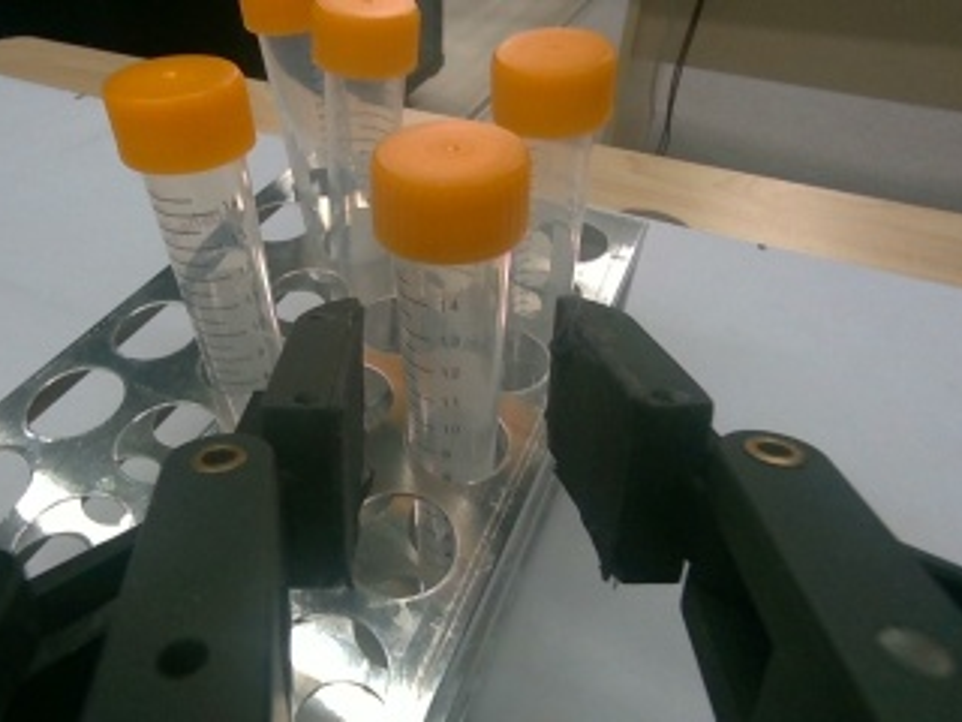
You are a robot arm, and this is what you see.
Which way does the orange-capped tube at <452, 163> slide in the picture if it's pulled away from the orange cap at <178, 109>, left or right?

right

If this shot were printed on clear film and looked at from the front, would the orange-capped tube appear on the left or right of the orange cap at <178, 109>?

right

